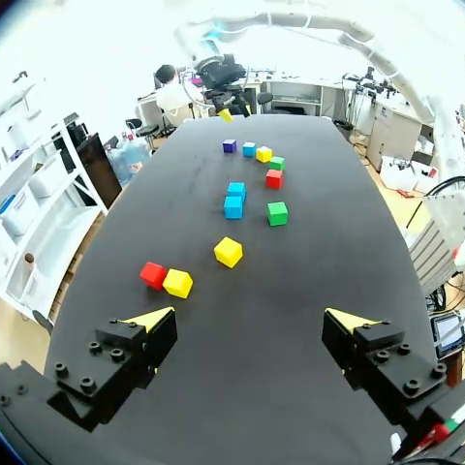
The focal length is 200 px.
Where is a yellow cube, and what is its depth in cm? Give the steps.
Pixel: (230, 252)
Opposite edges: (220, 262), (237, 242)
Size in the image = √((237 − 220)² + (262 − 242)²) = 26 px
Actual size ≈ 4.1 cm
Depth = focal length × actual size / size in the image = 200 × 4.1 / 26 = 31.5 cm
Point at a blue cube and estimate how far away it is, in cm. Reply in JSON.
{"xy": [233, 203], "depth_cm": 37.3}
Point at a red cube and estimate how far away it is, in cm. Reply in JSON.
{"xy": [154, 273], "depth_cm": 28.5}
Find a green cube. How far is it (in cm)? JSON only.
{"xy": [276, 210], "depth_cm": 35.5}
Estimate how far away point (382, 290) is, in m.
0.267
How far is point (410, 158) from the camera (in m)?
1.594
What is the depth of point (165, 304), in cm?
27.8
